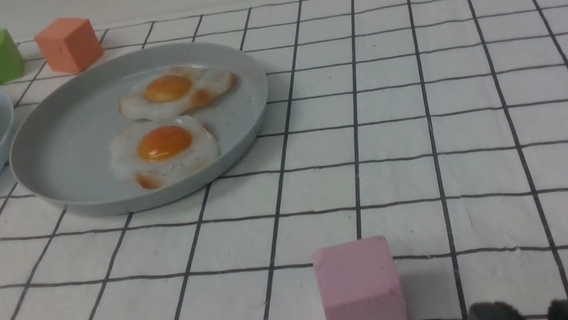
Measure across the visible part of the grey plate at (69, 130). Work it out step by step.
Actual size ≈ 18.5 cm
Edges: (18, 180), (266, 80)
Size in pixels = √((266 − 18)² + (180 − 80)²) = 267 px
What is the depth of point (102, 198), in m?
0.376
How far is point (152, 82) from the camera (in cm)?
46.1
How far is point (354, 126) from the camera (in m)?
0.389
